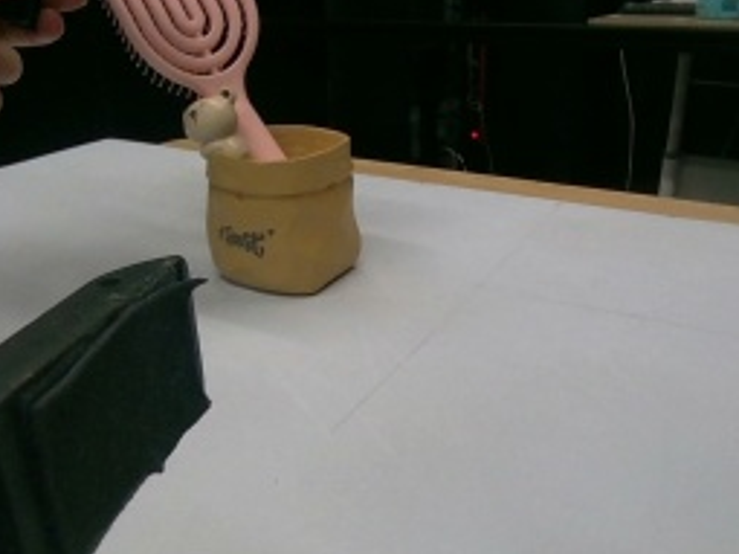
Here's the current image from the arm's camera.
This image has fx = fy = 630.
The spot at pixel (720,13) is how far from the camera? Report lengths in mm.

I'd say 1108mm.

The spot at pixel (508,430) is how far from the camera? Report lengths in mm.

I'd say 234mm.

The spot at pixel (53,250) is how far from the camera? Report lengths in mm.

I'd say 437mm.

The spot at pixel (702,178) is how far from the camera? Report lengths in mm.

I'd say 1555mm.

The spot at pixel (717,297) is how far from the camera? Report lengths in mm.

I'd say 305mm.

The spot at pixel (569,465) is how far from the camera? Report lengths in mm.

I'd say 214mm.

